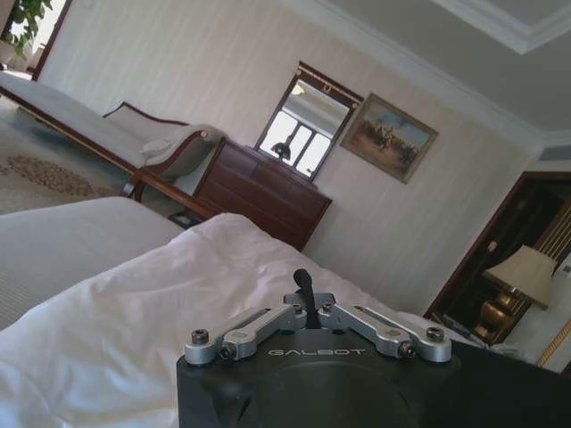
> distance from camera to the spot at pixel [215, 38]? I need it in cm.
349.7
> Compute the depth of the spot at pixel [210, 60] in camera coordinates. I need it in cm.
352.9
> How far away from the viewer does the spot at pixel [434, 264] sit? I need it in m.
3.745
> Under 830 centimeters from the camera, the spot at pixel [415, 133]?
yes
